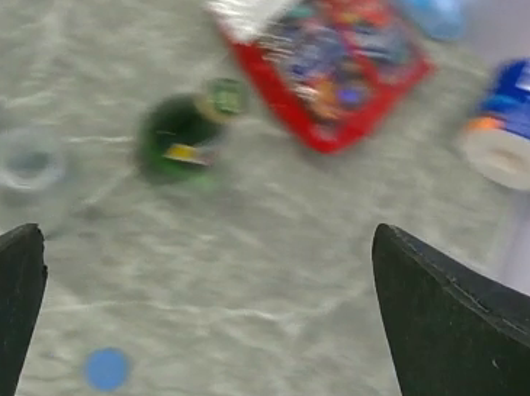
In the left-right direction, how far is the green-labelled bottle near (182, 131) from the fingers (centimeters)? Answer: 2.8 centimeters left.
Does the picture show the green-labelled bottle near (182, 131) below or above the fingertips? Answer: Above.
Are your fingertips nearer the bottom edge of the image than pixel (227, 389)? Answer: No.
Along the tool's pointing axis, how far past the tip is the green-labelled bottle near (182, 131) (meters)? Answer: About 0.198 meters.
